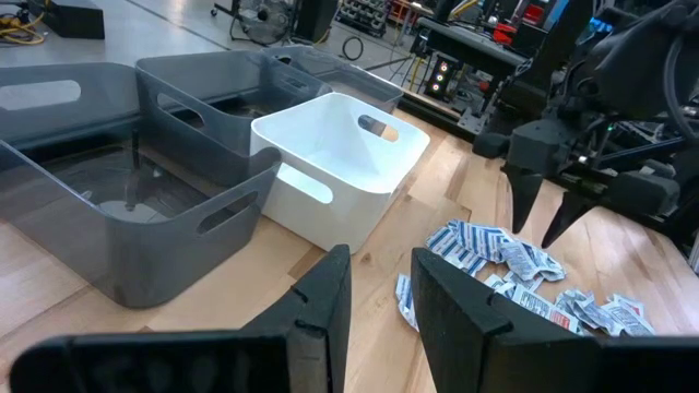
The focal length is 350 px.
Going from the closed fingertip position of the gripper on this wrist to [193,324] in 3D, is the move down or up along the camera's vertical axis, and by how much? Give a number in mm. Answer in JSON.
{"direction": "down", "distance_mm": 64}

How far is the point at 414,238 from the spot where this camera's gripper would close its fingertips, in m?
0.296

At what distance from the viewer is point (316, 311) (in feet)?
0.217

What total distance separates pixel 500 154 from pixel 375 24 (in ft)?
13.191

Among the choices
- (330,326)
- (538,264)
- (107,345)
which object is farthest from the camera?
(538,264)

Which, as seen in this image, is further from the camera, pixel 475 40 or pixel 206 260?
pixel 475 40

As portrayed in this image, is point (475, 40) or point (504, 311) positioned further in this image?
point (475, 40)

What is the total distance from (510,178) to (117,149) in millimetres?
418

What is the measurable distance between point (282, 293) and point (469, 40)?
1.207 m

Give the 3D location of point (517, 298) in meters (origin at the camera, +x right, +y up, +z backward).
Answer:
(0.162, -0.097, -0.346)

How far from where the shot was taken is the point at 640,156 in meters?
0.740

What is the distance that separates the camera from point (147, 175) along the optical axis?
338 mm

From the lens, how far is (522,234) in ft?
1.631

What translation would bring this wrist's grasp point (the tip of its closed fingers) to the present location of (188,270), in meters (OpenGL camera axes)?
(-0.123, -0.029, -0.131)

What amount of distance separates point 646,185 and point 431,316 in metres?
0.320

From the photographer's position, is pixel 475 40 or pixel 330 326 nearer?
pixel 330 326

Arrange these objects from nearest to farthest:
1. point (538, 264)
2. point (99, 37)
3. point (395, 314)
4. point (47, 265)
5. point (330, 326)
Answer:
1. point (330, 326)
2. point (47, 265)
3. point (395, 314)
4. point (538, 264)
5. point (99, 37)

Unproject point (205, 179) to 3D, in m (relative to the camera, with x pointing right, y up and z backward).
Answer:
(-0.142, 0.020, -0.342)

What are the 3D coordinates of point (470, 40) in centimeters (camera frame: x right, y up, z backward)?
(40.4, 54.7, -120.7)

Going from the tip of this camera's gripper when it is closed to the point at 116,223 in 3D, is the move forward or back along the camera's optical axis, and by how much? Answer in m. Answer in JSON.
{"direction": "forward", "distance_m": 0.075}

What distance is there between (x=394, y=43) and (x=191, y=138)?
402.9 centimetres

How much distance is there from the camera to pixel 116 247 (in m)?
0.196

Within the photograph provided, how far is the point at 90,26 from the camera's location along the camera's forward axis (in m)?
2.734

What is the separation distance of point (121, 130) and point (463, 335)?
0.394 metres

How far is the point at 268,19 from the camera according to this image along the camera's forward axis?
12.507 ft

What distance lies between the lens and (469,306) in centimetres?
6.9

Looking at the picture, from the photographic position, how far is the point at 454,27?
1.254 metres
